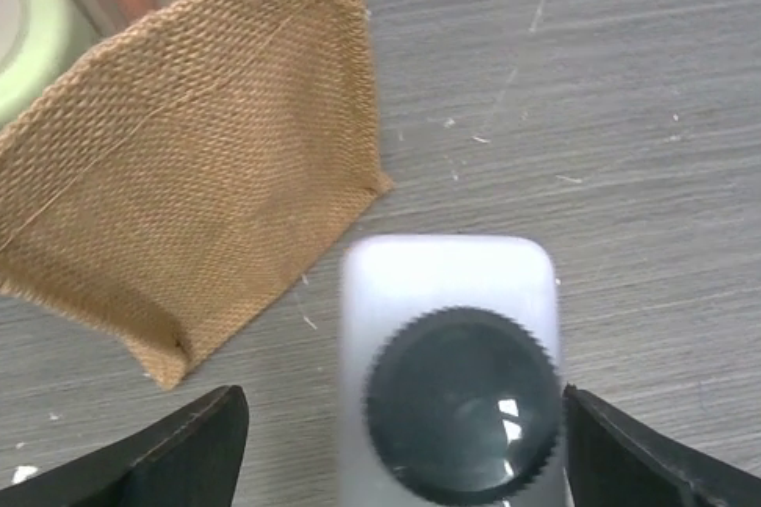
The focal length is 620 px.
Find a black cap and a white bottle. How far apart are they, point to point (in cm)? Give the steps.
Black cap: pixel (465, 391), depth ≈ 10.4 cm
White bottle: pixel (451, 443), depth ≈ 10.3 cm
Offset in the image plane ≈ 0.9 cm
Depth offset = 10.4 − 10.3 = 0.1 cm
Distance = √(offset in the image plane² + depth offset²) = √(0.9² + 0.1²) = 0.9 cm
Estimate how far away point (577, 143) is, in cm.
31.0
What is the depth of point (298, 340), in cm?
28.7
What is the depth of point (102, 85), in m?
0.14
